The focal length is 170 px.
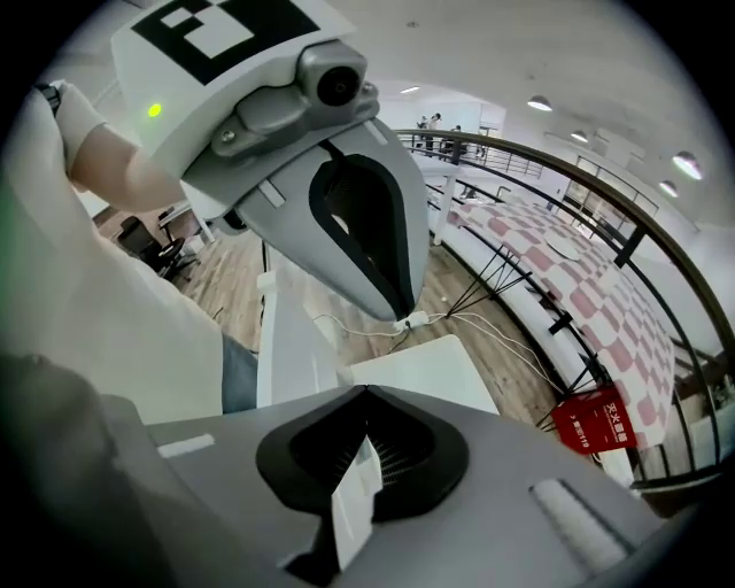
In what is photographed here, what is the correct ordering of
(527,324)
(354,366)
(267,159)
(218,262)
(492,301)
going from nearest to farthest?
(267,159)
(354,366)
(527,324)
(492,301)
(218,262)

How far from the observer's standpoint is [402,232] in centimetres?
10.1

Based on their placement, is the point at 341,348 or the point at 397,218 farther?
the point at 341,348

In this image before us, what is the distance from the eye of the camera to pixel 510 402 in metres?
0.707

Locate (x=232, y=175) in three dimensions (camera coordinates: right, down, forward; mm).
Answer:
(-65, -59, 61)

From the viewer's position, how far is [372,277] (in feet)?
0.320

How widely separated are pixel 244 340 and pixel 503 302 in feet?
6.234

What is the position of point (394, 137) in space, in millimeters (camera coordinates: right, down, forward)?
(18, -106, 89)

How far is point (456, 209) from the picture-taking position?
1.979 ft

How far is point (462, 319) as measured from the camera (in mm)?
1077

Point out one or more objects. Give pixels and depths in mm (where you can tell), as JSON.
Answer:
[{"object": "seat", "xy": [425, 366], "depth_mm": 510}, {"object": "backrest", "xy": [287, 346]}]

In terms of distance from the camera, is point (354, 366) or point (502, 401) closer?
point (354, 366)

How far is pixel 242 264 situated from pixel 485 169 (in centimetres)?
244.9

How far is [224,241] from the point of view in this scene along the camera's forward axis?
2.138 metres

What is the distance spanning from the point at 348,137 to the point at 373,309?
0.348 feet

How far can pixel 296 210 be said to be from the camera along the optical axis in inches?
3.16

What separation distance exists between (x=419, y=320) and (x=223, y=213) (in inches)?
42.84

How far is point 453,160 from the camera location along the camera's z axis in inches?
46.24
